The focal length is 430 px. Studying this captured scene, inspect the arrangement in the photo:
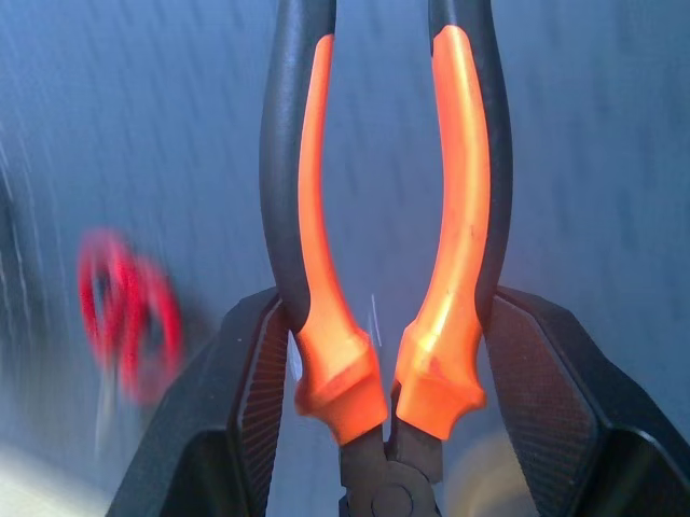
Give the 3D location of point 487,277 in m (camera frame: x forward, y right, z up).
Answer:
(0.085, 0.030, -0.004)

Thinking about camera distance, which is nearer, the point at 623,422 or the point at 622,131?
the point at 623,422

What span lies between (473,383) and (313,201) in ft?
0.158

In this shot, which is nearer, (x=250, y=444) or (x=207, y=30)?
(x=250, y=444)

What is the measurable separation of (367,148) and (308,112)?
0.369 ft

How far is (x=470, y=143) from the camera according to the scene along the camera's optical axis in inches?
3.10

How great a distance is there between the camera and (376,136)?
184 mm

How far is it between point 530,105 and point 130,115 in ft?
0.661

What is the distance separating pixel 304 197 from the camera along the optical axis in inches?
3.16

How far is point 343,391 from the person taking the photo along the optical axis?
0.270ft

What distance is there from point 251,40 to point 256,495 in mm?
191

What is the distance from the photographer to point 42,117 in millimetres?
260

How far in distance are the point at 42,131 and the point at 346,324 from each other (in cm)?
26.8

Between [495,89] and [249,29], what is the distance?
155mm

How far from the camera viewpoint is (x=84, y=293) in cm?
27.0

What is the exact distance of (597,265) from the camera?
0.547ft

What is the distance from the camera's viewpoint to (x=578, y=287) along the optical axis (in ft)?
0.560

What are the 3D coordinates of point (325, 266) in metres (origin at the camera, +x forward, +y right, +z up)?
(0.084, -0.003, -0.002)

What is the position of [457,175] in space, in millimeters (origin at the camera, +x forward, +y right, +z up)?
(82, 23, 16)

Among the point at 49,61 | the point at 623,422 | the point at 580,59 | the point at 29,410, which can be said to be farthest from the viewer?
the point at 29,410

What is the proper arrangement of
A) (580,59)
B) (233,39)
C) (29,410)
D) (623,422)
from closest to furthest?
1. (623,422)
2. (580,59)
3. (233,39)
4. (29,410)

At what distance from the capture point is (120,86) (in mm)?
229

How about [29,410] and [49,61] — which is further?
[29,410]
